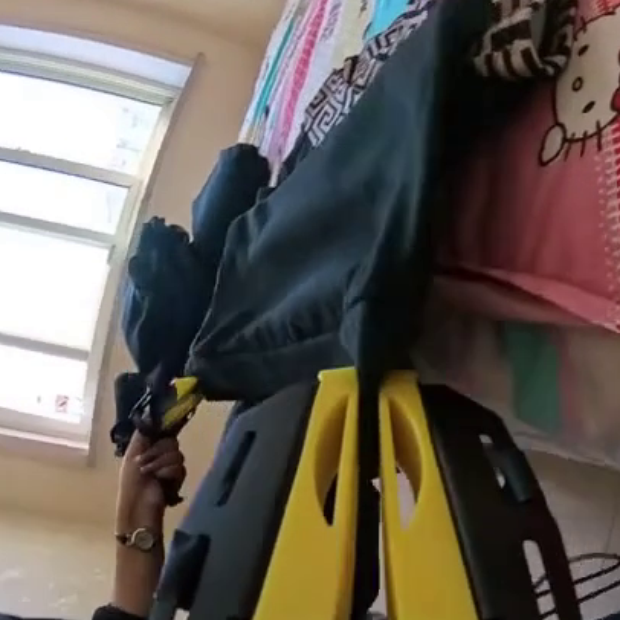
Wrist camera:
1. Which one is deeper in the image, pixel [445, 565] or pixel [78, 387]?
Pixel [78, 387] sits farther back.
2. need distance pixel [74, 57] to pixel [365, 74]
(Unit: centimeters)
~188.3cm
3. Does pixel [261, 600] lie beyond 3cm of the camera? Reply YES or NO.
YES
4. Give the depth of pixel [74, 57] relative to the camera. (Unit: centimeters)
That's 162.0cm.
5. Is pixel [220, 521] more in the foreground than pixel [78, 326]? Reply YES or NO.
YES
6. Give me the direct distance from pixel [445, 565] to pixel [78, 326]. (Unit: centimeters)
Estimated: 179.4cm.
